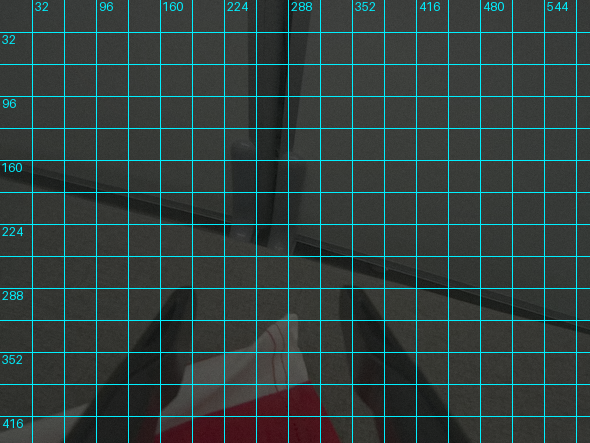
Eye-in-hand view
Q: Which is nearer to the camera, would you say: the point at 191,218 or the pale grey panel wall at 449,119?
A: The closer one is the pale grey panel wall at 449,119.
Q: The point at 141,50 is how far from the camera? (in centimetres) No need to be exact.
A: It's 44 centimeters away.
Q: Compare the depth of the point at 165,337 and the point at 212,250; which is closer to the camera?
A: It looks like the point at 165,337 is nearer.
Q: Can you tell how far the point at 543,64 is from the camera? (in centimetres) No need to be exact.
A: Roughly 35 centimeters from the viewpoint.
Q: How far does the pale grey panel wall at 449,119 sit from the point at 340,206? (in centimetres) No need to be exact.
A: I'd say 18 centimeters.
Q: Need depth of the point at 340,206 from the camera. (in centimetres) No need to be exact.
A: The depth is 52 centimeters.
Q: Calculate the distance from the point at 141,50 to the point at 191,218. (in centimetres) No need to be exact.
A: About 25 centimeters.
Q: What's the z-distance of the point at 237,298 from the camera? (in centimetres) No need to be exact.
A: 21 centimeters, roughly.
